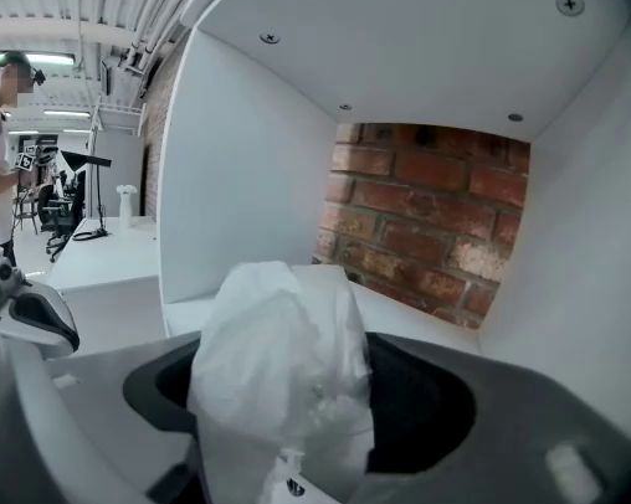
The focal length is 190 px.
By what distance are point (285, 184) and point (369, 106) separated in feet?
0.451

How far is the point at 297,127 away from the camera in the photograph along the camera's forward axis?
0.187 m

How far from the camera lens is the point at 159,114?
1069 millimetres

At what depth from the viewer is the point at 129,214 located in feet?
3.002

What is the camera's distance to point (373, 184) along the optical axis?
12.70 inches

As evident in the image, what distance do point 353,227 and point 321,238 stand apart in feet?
0.252

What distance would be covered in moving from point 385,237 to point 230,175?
0.893ft

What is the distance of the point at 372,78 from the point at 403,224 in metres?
0.228

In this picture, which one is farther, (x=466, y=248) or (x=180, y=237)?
(x=466, y=248)

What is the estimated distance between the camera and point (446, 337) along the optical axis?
0.176 meters

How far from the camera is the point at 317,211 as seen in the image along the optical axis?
0.274m

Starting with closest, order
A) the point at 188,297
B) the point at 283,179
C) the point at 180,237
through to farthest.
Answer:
the point at 180,237 < the point at 188,297 < the point at 283,179

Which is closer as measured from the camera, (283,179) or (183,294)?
(183,294)

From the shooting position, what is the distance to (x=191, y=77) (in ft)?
0.279

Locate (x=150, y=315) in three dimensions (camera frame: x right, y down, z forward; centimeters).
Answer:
(-68.3, 28.4, 60.0)

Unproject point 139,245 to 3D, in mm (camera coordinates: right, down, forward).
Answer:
(-939, -24, 758)

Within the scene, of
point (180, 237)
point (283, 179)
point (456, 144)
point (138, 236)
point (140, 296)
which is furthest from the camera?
point (138, 236)

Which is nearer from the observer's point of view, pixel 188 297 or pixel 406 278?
pixel 188 297

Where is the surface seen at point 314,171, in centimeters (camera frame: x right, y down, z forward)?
(0.0, -10.8, 23.9)

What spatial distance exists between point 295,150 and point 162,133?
162.1 cm

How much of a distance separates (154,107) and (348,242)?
244.7 centimetres

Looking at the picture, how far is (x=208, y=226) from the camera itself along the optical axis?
5.65 inches

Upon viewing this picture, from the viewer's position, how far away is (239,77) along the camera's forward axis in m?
0.112
